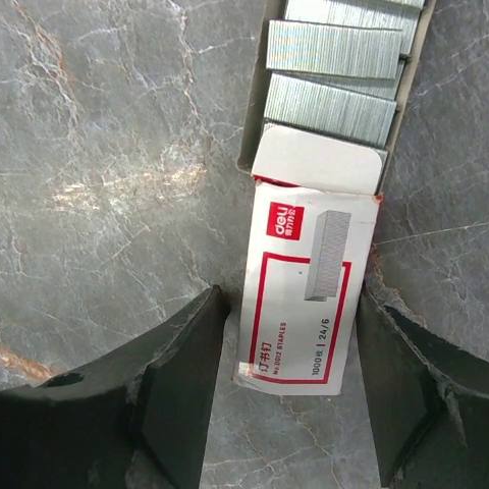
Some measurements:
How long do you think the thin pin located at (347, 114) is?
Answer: The real-world length of the thin pin located at (347, 114) comes to approximately 3.4 cm.
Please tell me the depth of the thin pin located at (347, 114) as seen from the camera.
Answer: The thin pin located at (347, 114) lies at roughly 12.1 cm from the camera.
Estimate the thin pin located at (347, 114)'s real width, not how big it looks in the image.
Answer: The thin pin located at (347, 114) has a width of 1.2 cm.
